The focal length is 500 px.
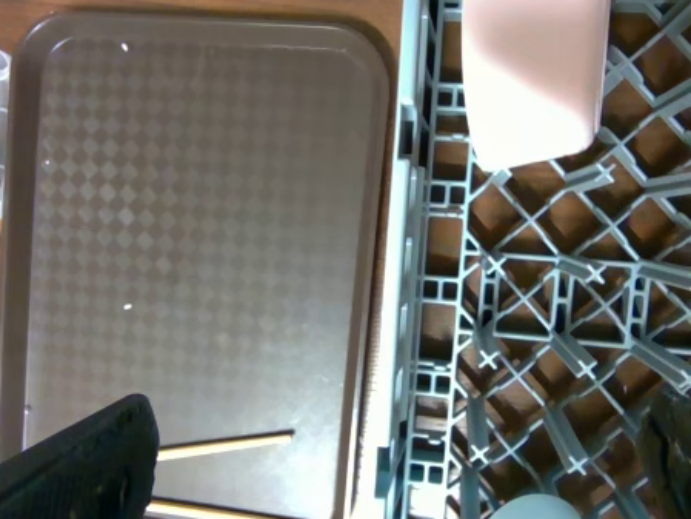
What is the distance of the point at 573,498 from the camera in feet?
1.139

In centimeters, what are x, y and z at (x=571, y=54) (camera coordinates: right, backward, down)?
(8.6, -18.1, -7.8)

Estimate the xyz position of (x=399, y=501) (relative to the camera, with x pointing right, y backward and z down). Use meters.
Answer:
(0.038, -0.344, 0.167)

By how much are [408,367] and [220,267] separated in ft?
0.550

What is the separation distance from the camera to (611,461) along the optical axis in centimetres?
33.8

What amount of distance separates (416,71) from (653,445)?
22.9 cm

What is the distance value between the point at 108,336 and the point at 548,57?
38.5 centimetres

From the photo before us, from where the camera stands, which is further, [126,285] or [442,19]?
[126,285]

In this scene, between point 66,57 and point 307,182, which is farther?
point 66,57

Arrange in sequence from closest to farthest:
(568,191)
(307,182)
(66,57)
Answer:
(568,191) → (307,182) → (66,57)

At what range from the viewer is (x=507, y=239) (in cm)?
33.9

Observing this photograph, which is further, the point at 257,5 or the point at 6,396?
the point at 6,396

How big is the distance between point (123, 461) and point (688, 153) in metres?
0.364

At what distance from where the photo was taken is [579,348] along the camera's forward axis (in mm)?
329

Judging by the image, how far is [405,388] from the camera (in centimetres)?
32.6

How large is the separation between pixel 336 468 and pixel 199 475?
113mm

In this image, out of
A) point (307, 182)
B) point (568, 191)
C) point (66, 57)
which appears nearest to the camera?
point (568, 191)

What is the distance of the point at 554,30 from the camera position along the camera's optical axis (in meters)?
0.178

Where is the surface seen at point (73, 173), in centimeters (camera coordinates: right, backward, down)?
(-21.8, -42.0, -6.9)

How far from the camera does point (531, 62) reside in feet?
0.600

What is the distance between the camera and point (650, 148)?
31.8cm

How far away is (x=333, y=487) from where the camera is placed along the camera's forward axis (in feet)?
1.272

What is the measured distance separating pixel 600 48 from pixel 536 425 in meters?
0.260
